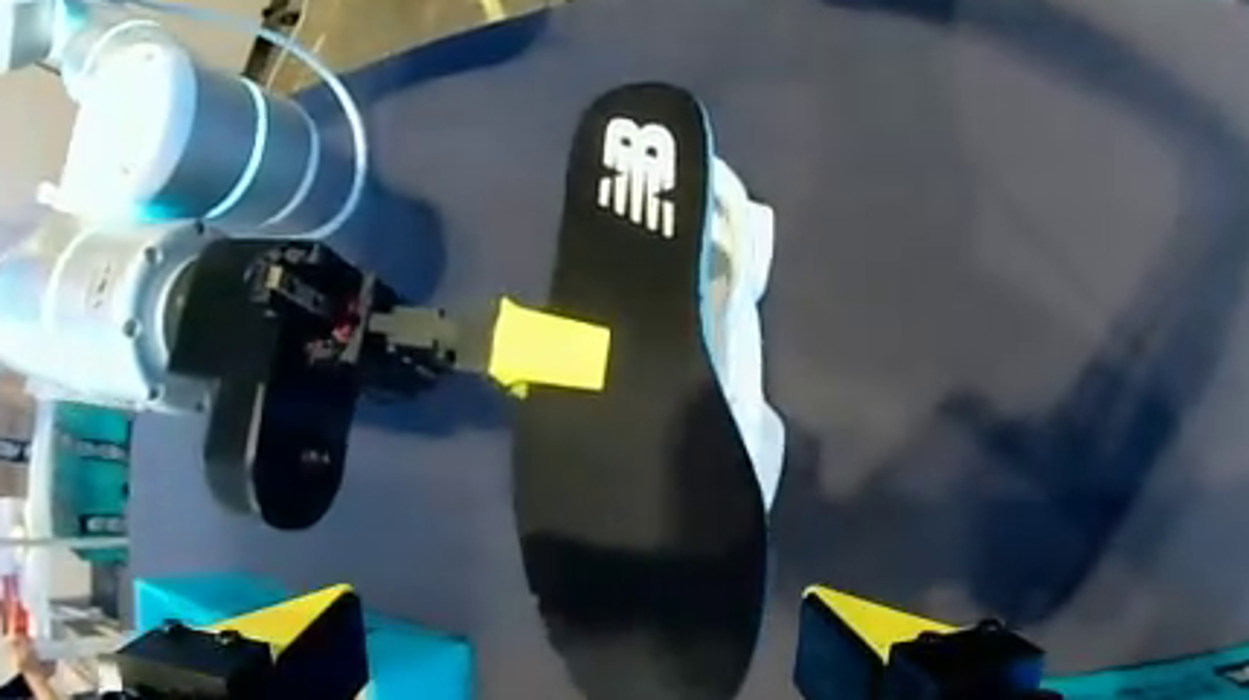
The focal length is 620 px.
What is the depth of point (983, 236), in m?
0.397
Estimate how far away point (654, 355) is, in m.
0.210
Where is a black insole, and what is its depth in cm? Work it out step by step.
Pixel: (640, 524)
Edge pixels: (515, 427), (722, 398)
Size in pixels = √((722 − 515)² + (427 − 398)²) = 209 px
Physical size ≈ 7.3 cm
Depth = focal length × physical size / size in pixels = 620 × 7.3 / 209 = 21.7 cm
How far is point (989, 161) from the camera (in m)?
0.400
